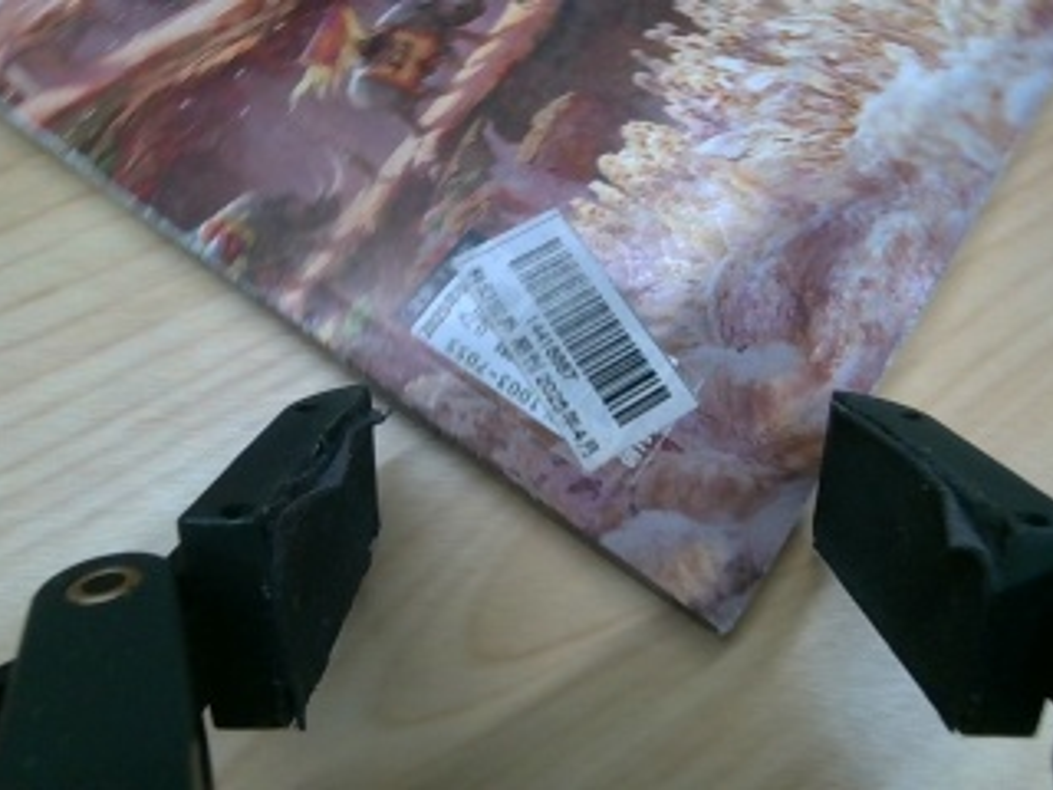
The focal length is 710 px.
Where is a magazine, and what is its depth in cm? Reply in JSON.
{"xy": [524, 212], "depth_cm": 11.7}
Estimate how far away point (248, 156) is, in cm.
12.1
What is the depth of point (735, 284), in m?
0.113
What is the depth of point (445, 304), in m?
0.112
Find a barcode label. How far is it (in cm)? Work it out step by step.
Location: (557, 337)
Edge pixels: (505, 234), (643, 439)
Apparent size = √((643 − 505)² + (439 − 234)²) = 247 px
Physical size ≈ 4.0 cm
Distance from the camera = focal length × physical size / apparent size = 710 × 4.0 / 247 = 11.5 cm
